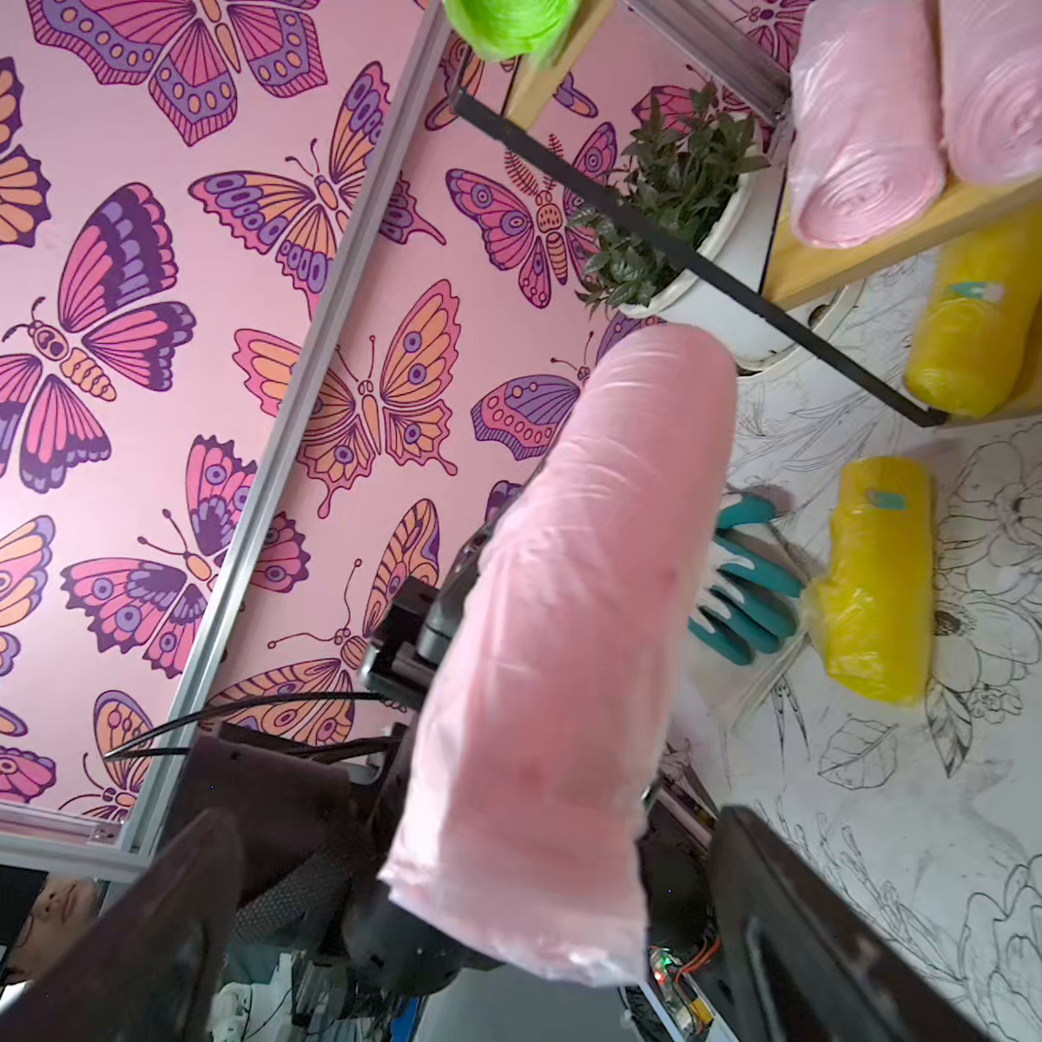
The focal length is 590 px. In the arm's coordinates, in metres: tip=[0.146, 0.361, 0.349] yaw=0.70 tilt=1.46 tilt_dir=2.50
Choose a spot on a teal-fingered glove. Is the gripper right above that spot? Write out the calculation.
Teal-fingered glove: at (743, 623)
Spot straight below the gripper: (615, 877)
Gap right in the picture: about -0.134 m, ignoring height (the point only appears right of the landing spot because of the viewpoint)
Gap up in the picture: about 0.248 m
Picture right, in the arm's axes = (cos(yaw), sin(yaw)) = (cos(0.70), sin(0.70)) = (0.765, 0.644)
Picture up, in the arm's axes = (-sin(yaw), cos(yaw)) = (-0.644, 0.765)
Move = gap right * picture right + gap up * picture up = -0.134 * (0.765, 0.644) + 0.248 * (-0.644, 0.765) = (-0.262, 0.103) m
Goal = tip + move = (0.146, 0.361) + (-0.262, 0.103) = (-0.116, 0.464) m
Length of the move = sqrt((-0.262)^2 + 0.103^2) = 0.282 m
Lined up (within 0.02 m)? 0.282 >= 0.02, so no
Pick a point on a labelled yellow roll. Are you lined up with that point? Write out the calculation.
Labelled yellow roll: at (999, 262)
Spot straight below the gripper: (615, 877)
Gap right in the picture: about 0.118 m
Gap up in the picture: about 0.307 m
Picture right, in the arm's axes = (cos(yaw), sin(yaw)) = (cos(0.70), sin(0.70)) = (0.765, 0.644)
Picture up, in the arm's axes = (-sin(yaw), cos(yaw)) = (-0.644, 0.765)
Move = gap right * picture right + gap up * picture up = 0.118 * (0.765, 0.644) + 0.307 * (-0.644, 0.765) = (-0.107, 0.311) m
Goal = tip + move = (0.146, 0.361) + (-0.107, 0.311) = (0.039, 0.672) m
Length of the move = sqrt((-0.107)^2 + 0.311^2) = 0.329 m
Lined up (within 0.02 m)? 0.329 >= 0.02, so no
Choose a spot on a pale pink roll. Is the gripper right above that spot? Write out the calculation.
Pale pink roll: at (865, 164)
Spot straight below the gripper: (615, 877)
Gap right in the picture: about 0.110 m
Gap up in the picture: about 0.234 m
Picture right, in the arm's axes = (cos(yaw), sin(yaw)) = (cos(0.70), sin(0.70)) = (0.765, 0.644)
Picture up, in the arm's axes = (-sin(yaw), cos(yaw)) = (-0.644, 0.765)
Move = gap right * picture right + gap up * picture up = 0.110 * (0.765, 0.644) + 0.234 * (-0.644, 0.765) = (-0.067, 0.250) m
Goal = tip + move = (0.146, 0.361) + (-0.067, 0.250) = (0.079, 0.611) m
Length of the move = sqrt((-0.067)^2 + 0.250^2) = 0.259 m
Lined up (within 0.02 m)? 0.259 >= 0.02, so no
